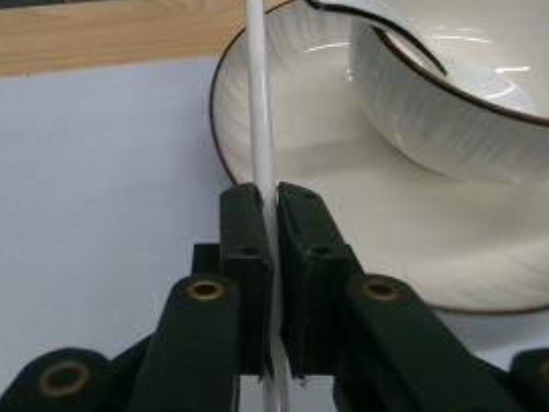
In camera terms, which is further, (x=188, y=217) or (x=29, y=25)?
(x=29, y=25)

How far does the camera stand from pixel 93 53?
0.869 ft

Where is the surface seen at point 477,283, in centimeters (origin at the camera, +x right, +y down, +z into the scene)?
(7.4, 2.9, 17.2)

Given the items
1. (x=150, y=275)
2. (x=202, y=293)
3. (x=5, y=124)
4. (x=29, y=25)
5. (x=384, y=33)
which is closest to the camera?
(x=202, y=293)

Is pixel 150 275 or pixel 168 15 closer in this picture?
pixel 150 275

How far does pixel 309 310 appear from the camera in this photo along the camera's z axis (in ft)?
0.261

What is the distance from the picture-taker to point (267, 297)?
79 millimetres

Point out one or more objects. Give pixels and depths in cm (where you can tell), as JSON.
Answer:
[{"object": "white saucer", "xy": [400, 247], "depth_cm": 18.4}, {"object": "white spoon", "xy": [358, 5], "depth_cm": 13.9}, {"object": "white bowl", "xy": [521, 65], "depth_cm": 20.9}, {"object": "thin white rod", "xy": [259, 83]}]

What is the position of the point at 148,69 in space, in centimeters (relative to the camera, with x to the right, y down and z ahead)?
(-7.0, -7.5, 23.3)

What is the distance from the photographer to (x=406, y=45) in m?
0.158

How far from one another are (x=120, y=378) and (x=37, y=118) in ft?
0.621

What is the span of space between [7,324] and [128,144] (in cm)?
9.4

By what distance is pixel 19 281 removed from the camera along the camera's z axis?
0.162m

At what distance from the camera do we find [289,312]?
8.7cm

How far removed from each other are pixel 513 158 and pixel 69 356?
14.7 centimetres

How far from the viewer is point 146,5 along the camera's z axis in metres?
0.296

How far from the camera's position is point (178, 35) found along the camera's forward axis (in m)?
0.281

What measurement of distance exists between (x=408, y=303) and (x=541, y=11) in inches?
7.34
